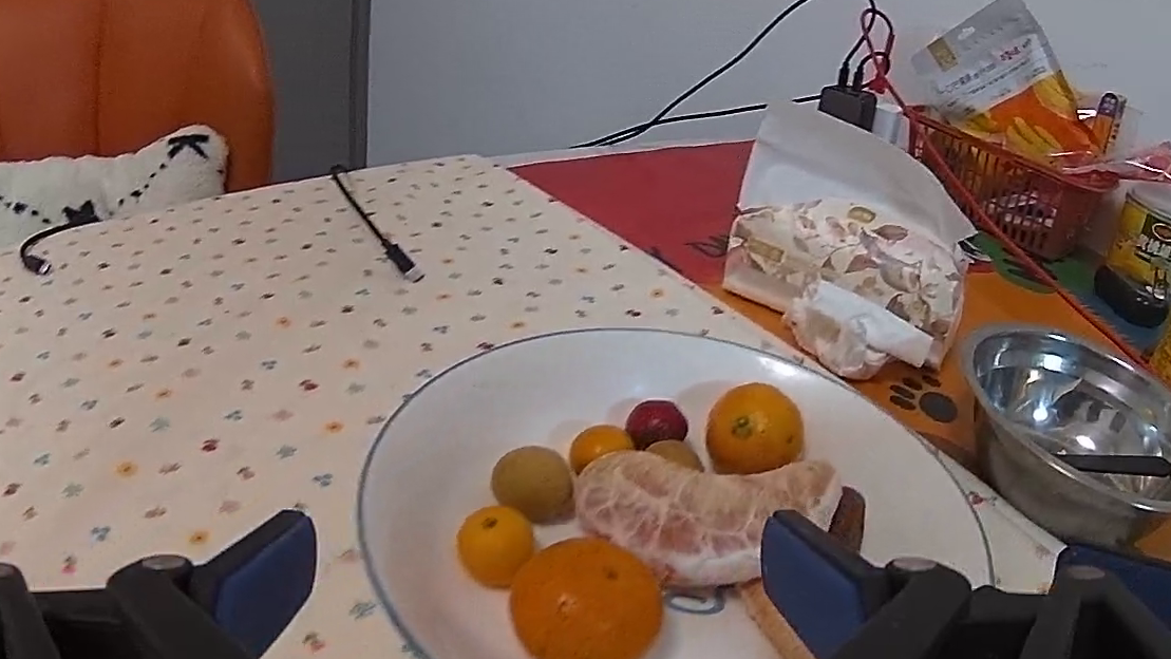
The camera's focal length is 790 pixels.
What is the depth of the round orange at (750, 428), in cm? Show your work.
True size ≈ 3.8 cm
Edges: (704, 440), (802, 416)
Size in pixels = √((802 − 704)² + (440 − 416)²) = 101 px
Depth = focal length × true size ÷ size in pixels = 790 × 3.8 ÷ 101 = 29.7 cm
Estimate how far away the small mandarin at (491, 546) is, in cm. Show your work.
True size ≈ 2.6 cm
Edges: (469, 577), (518, 511)
Size in pixels = √((518 − 469)² + (577 − 511)²) = 82 px
Depth = focal length × true size ÷ size in pixels = 790 × 2.6 ÷ 82 = 25.0 cm
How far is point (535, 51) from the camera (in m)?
1.304
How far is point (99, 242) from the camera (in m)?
0.456
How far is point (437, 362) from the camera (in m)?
0.370
